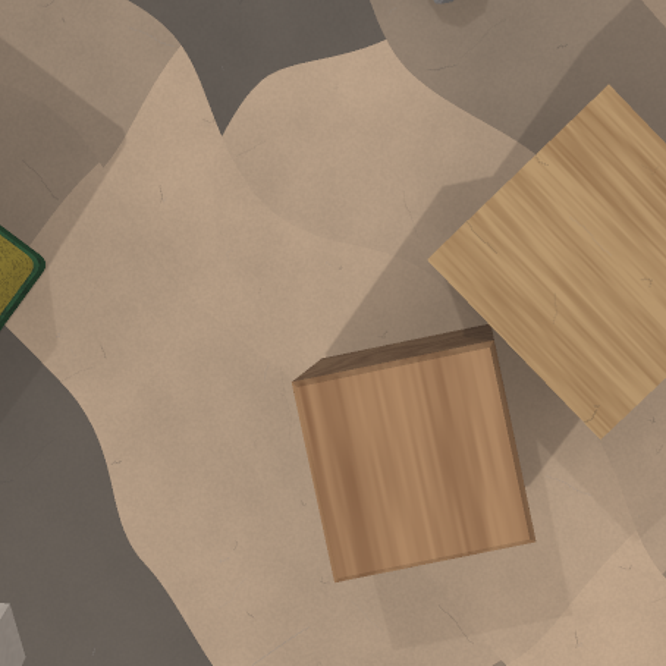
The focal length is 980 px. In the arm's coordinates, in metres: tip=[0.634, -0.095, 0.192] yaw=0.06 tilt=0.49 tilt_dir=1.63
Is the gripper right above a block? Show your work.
Block: at (412, 454)
Spot straight below the gripper: (467, 432)
Gap right in the picture: about -0.010 m
Gap up in the picture: about -0.005 m
Picture right, in the arm's axes = (cos(yaw), sin(yaw)) = (cos(0.06), sin(0.06)) = (0.998, 0.060)
Picture up, in the arm's axes = (-sin(yaw), cos(yaw)) = (-0.060, 0.998)
Move = gap right * picture right + gap up * picture up = -0.010 * (0.998, 0.060) + (-0.005) * (-0.060, 0.998) = (-0.010, -0.006) m
Target = tip + move = (0.634, -0.095) + (-0.010, -0.006) = (0.624, -0.101) m
Length of the move = sqrt((-0.010)^2 + (-0.006)^2) = 0.012 m
Lined up (within 0.02 m)? 0.012 < 0.02, so yes
